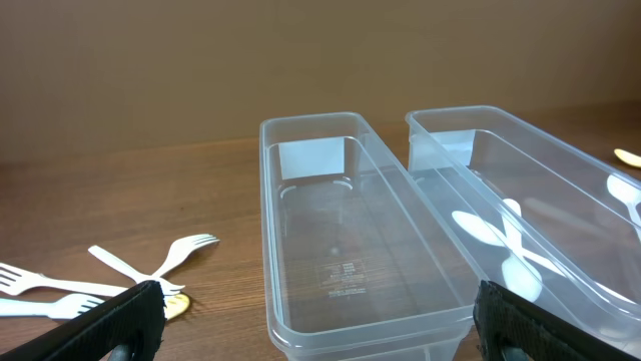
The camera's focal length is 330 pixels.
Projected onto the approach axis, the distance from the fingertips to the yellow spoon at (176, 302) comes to 0.143 m.
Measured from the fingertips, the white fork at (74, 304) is 0.304 m away.
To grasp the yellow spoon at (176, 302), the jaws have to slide left.
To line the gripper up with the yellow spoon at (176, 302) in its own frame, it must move 0.154 m down.
